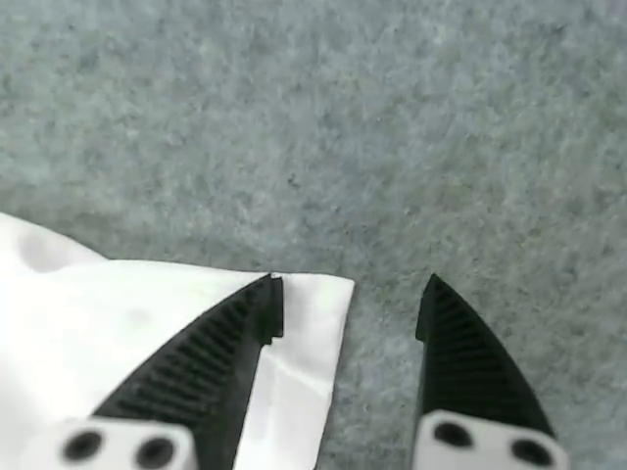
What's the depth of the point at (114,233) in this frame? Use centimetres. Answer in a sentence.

I'd estimate 12.7 cm.

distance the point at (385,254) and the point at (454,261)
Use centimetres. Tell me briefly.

Roughly 2.1 cm.

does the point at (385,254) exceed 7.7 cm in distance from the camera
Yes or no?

yes

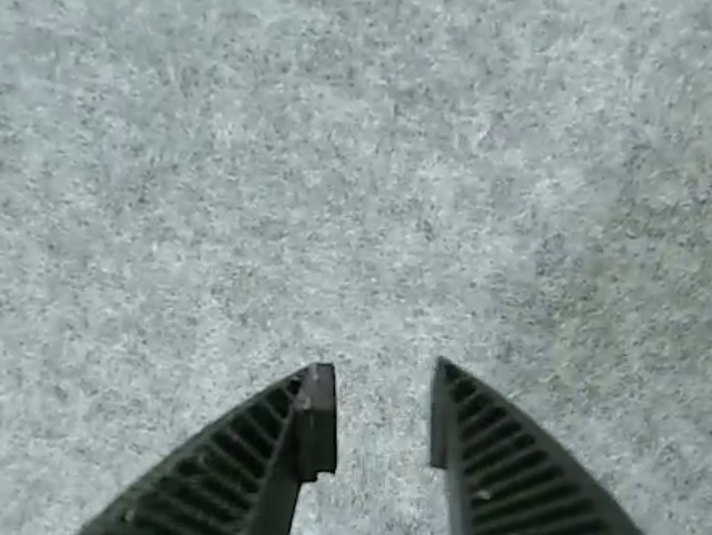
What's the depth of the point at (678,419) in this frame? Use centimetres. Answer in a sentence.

I'd estimate 17.4 cm.

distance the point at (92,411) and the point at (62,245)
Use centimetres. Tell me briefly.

Roughly 4.4 cm.

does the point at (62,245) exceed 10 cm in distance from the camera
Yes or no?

yes

